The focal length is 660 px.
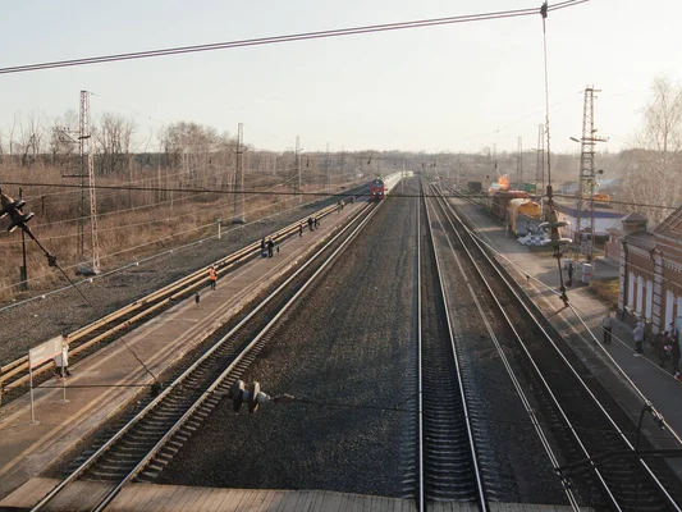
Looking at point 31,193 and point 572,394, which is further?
point 31,193

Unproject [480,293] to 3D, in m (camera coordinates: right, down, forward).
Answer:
(5.46, 1.48, 25.81)

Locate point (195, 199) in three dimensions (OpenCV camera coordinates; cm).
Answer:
(-1622, -633, 7339)

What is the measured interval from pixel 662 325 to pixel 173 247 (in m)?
28.3

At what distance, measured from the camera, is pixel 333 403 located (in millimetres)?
13133

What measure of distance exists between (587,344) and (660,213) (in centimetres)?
1987

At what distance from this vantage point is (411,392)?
14.2 meters

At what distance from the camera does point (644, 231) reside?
69.5 ft

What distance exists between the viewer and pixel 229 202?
67.5 meters

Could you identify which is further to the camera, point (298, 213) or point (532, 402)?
point (298, 213)

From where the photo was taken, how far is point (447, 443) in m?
11.7

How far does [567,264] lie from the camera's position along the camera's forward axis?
30.4 meters

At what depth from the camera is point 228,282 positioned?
2694 cm

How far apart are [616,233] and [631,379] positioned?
1867 centimetres

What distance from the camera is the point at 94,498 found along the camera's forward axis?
9.45m

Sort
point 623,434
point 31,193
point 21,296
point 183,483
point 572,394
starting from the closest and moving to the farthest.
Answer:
point 183,483, point 623,434, point 572,394, point 21,296, point 31,193

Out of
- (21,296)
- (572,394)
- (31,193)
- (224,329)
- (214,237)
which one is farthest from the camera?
(31,193)

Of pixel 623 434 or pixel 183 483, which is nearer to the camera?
pixel 183 483

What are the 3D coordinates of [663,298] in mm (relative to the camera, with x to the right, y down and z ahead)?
(8797, 1170, 17992)

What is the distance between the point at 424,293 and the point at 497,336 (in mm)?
6307

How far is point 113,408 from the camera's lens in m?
12.7

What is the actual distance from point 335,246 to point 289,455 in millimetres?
27575

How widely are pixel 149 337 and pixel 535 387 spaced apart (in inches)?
403
